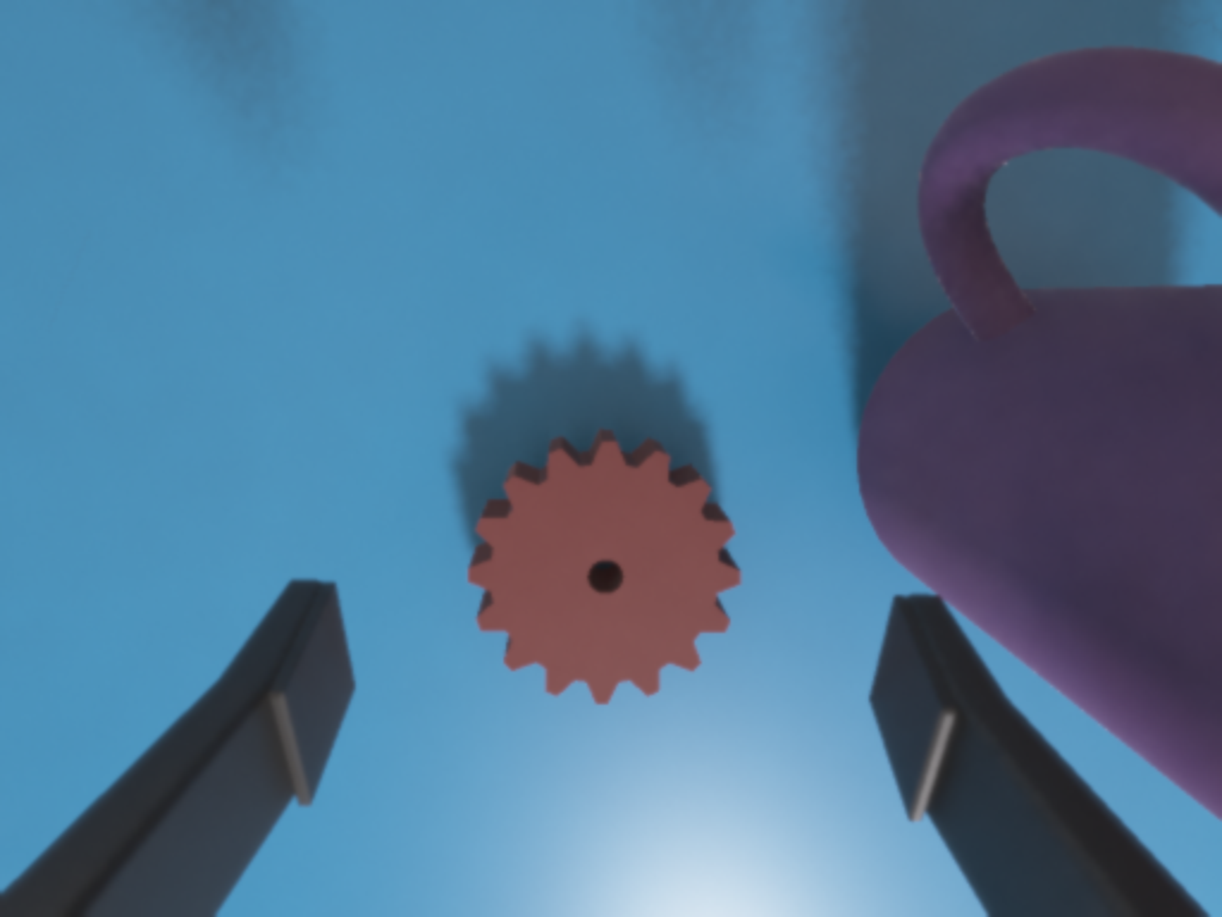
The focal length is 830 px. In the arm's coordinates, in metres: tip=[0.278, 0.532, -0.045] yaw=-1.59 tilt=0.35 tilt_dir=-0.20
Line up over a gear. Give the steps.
Gear: at (609, 602)
Spot straight below the gripper: (598, 535)
Gap right in the picture ≈ 0.002 m
Gap up in the picture ≈ -0.014 m
Picture right, in the arm's axes = (cos(yaw), sin(yaw)) = (cos(-1.59), sin(-1.59)) = (-0.019, -1.000)
Picture up, in the arm's axes = (-sin(yaw), cos(yaw)) = (1.000, -0.019)
Move = gap right × picture right + gap up × picture up = 0.002 × (-0.019, -1.000) + (-0.014) × (1.000, -0.019) = (-0.014, -0.002) m
Target = tip + move = (0.278, 0.532) + (-0.014, -0.002) = (0.264, 0.530) m
Length of the move = √((-0.014)² + (-0.002)²) = 0.014 m
Lined up before the move (within 0.02 m)? 0.014 < 0.02, so yes
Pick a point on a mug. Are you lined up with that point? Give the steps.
Mug: at (1070, 419)
Spot straight below the gripper: (598, 535)
Gap right in the picture ≈ 0.057 m
Gap up in the picture ≈ 0.029 m
Picture right, in the arm's axes = (cos(yaw), sin(yaw)) = (cos(-1.59), sin(-1.59)) = (-0.019, -1.000)
Picture up, in the arm's axes = (-sin(yaw), cos(yaw)) = (1.000, -0.019)
Move = gap right × picture right + gap up × picture up = 0.057 × (-0.019, -1.000) + 0.029 × (1.000, -0.019) = (0.028, -0.058) m
Target = tip + move = (0.278, 0.532) + (0.028, -0.058) = (0.306, 0.474) m
Length of the move = √(0.028² + (-0.058)²) = 0.064 m
Lined up (within 0.02 m)? 0.064 ≥ 0.02, so no
